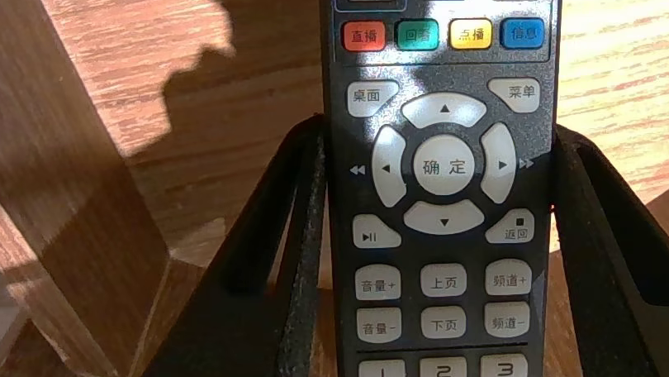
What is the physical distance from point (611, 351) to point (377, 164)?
0.050 metres

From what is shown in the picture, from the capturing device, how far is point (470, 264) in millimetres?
106

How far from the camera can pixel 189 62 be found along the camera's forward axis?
19.9 cm

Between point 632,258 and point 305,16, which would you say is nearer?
point 632,258

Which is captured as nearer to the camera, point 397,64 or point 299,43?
point 397,64

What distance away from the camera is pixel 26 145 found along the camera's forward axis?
16.7 cm

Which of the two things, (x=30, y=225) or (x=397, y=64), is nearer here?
(x=397, y=64)

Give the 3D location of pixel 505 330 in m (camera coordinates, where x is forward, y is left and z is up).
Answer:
(0.109, -0.035, -0.029)

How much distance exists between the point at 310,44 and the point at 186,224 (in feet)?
0.313

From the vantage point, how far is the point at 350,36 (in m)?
0.092

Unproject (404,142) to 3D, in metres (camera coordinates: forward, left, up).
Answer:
(0.099, -0.013, 0.008)

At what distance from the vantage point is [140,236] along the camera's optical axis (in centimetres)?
22.4

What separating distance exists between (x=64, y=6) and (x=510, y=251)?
167mm

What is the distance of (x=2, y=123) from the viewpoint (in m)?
0.159

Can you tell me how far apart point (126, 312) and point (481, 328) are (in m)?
0.141

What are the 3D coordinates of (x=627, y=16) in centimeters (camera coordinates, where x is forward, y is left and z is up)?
(18.9, -11.0, 6.4)

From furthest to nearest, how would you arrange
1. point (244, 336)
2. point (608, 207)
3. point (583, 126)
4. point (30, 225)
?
point (583, 126)
point (30, 225)
point (608, 207)
point (244, 336)

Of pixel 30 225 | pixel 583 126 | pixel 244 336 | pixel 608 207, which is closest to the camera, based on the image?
pixel 244 336

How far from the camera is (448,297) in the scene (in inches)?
4.24

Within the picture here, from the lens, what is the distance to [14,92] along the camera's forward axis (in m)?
0.166

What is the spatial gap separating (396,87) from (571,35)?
5.12 inches

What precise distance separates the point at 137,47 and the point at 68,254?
0.073m

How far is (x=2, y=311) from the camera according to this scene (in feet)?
2.949
